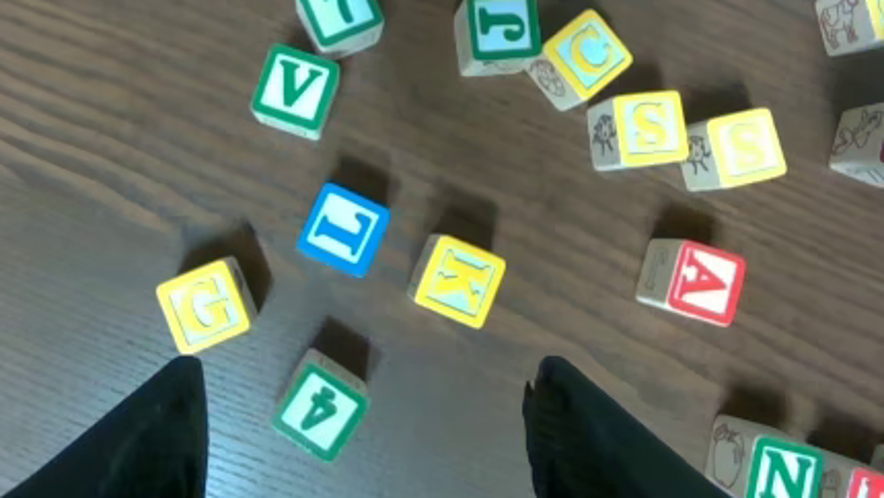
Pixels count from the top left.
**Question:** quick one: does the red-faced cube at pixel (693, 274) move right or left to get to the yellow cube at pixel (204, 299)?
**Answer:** left

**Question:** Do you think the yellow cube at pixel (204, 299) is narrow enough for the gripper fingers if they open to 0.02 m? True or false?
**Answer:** false

